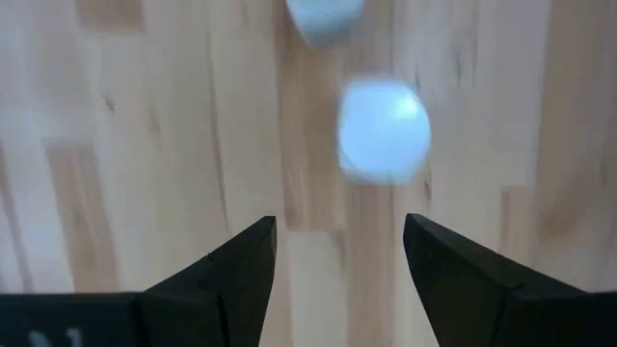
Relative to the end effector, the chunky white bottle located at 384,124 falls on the right.
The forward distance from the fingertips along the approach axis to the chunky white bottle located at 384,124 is 1.5 in.
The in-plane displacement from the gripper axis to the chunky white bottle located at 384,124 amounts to 0.8 in to the right and 1.2 in up.
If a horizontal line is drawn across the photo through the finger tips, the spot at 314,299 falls below it.
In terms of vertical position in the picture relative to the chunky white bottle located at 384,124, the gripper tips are further down.
